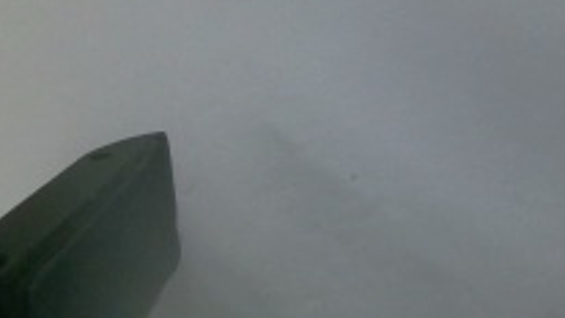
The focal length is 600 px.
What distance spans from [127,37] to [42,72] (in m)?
0.019

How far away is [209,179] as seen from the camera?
0.403 ft

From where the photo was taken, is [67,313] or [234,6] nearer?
[67,313]

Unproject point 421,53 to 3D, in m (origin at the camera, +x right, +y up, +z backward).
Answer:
(0.029, 0.022, -0.123)

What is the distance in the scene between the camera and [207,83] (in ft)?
0.426

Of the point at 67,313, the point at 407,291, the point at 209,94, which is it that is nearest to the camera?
the point at 67,313

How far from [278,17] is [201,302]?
0.061 m

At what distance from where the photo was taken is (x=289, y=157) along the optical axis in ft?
0.397

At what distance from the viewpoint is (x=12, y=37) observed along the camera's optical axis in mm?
142

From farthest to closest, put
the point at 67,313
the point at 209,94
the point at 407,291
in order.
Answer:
the point at 209,94, the point at 407,291, the point at 67,313

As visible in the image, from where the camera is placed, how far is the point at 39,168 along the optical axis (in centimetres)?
13.0

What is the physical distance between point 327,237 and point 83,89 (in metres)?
0.062

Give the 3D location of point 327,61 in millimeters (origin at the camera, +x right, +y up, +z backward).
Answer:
(10, 21, -126)

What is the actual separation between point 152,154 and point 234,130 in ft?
0.125

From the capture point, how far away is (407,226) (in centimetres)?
11.2

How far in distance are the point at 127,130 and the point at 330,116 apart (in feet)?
0.136

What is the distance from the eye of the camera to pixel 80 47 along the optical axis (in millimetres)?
138

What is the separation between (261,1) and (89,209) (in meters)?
0.074

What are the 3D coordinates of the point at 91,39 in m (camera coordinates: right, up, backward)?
(-0.041, 0.026, -0.139)

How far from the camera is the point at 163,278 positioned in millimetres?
105

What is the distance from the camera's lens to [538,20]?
0.120m
